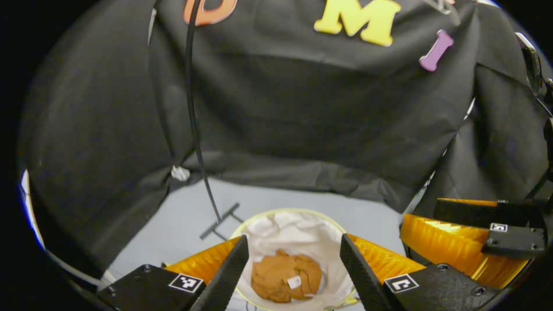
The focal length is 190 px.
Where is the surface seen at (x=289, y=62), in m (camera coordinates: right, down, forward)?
(0.043, -0.434, 0.675)

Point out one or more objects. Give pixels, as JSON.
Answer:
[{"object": "thin black stand", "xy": [194, 115]}, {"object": "brown garment", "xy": [285, 278]}, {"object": "round laundry hamper", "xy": [298, 219]}]

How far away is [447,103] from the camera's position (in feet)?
1.96

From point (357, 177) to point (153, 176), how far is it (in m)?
1.24

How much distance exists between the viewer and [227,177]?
1088mm

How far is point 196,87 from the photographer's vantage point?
791mm

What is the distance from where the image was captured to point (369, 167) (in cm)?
102.5

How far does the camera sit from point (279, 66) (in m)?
0.69

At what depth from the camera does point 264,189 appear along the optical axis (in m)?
1.11

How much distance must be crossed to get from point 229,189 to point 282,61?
836 mm

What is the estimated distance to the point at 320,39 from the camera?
590 millimetres

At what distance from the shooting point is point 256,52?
655 millimetres

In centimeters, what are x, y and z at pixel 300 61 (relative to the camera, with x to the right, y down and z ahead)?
(8.6, -43.5, 66.7)

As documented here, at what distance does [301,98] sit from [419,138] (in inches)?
26.96

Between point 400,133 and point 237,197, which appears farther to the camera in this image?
point 237,197

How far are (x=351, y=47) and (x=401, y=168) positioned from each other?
827 millimetres

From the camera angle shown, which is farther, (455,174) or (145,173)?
(145,173)

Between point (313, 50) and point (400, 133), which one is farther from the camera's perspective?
point (400, 133)
